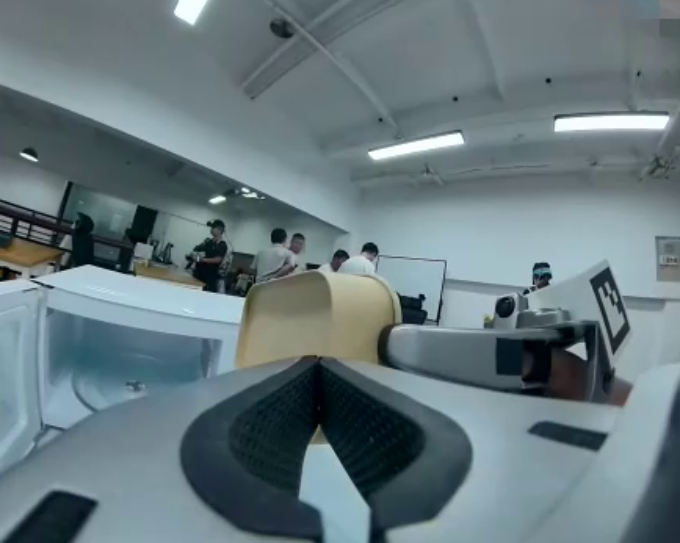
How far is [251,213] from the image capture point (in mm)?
4968

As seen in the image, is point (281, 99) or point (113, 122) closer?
point (113, 122)

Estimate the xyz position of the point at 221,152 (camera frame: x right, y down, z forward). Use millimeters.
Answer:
(-1484, -1487, 2525)

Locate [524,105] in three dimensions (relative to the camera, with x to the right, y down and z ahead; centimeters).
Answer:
(207.8, -173.5, 188.6)

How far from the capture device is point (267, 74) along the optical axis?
2.27 metres

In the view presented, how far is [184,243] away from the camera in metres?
4.13

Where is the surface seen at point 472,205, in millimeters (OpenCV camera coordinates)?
(2051, -966, 3334)

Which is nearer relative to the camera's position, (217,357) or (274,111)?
(217,357)

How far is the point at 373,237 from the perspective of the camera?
4332mm

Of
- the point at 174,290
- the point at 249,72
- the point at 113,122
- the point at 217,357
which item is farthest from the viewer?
the point at 249,72

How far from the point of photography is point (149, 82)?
5.423 feet

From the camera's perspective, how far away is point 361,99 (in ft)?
8.47

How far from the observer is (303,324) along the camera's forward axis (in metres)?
0.15

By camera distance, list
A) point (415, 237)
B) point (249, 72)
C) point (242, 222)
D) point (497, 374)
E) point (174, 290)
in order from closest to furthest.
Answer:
point (497, 374)
point (174, 290)
point (249, 72)
point (415, 237)
point (242, 222)

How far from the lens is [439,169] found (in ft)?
10.99

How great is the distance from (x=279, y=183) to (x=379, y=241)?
2031 mm

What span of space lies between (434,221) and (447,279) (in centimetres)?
95.4

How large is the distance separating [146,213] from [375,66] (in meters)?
4.97

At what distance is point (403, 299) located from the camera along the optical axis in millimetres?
3107

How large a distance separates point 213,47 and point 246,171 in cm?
169.7

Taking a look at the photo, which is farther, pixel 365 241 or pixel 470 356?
pixel 365 241

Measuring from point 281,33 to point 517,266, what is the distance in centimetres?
374.4

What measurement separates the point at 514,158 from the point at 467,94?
1.17 m
